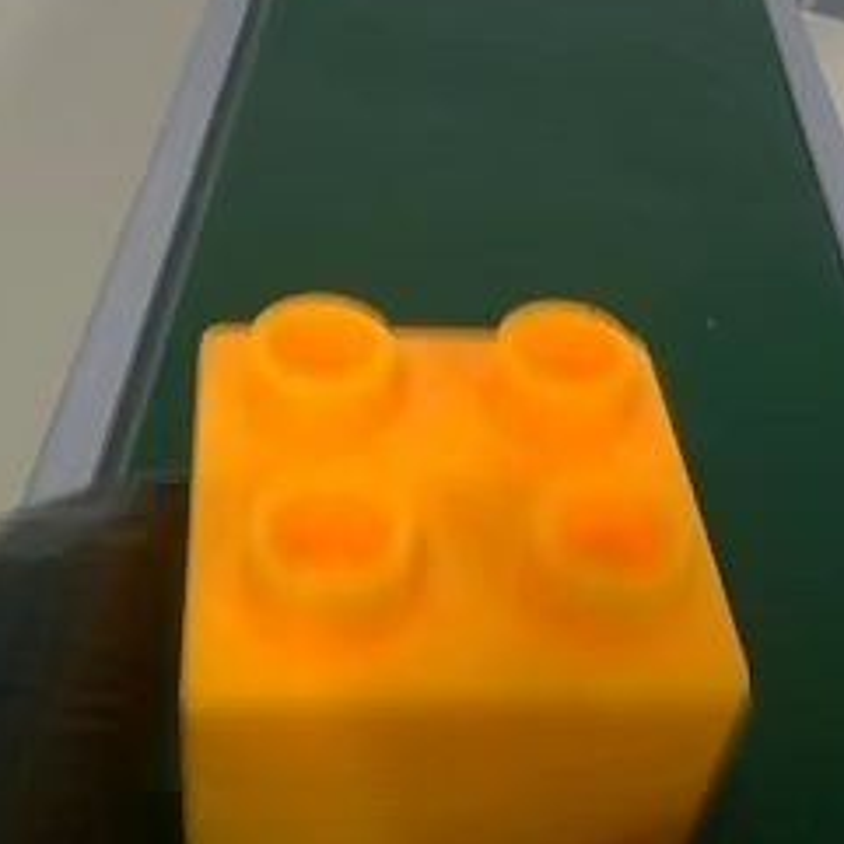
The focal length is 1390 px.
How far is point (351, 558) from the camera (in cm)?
8.1
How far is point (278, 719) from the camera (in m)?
0.076
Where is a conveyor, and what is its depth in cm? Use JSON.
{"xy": [516, 54], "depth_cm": 19.0}
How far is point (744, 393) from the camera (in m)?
0.138
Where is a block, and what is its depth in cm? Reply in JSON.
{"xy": [457, 649], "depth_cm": 7.8}
